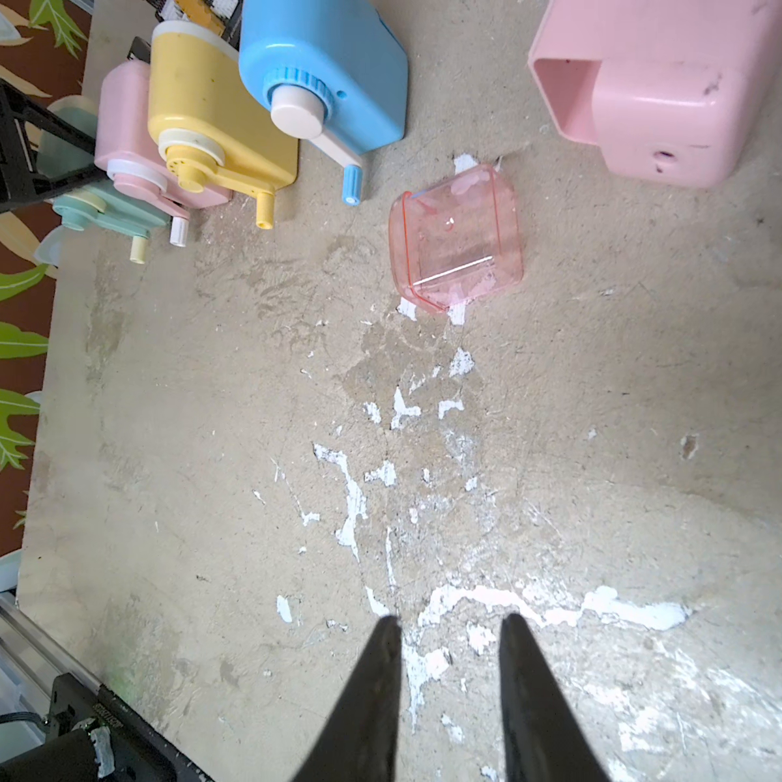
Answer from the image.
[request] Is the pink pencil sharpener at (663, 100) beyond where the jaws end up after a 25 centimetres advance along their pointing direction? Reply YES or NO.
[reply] NO
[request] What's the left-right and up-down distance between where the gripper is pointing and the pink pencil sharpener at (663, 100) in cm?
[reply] 6.9 centimetres right; 10.3 centimetres up
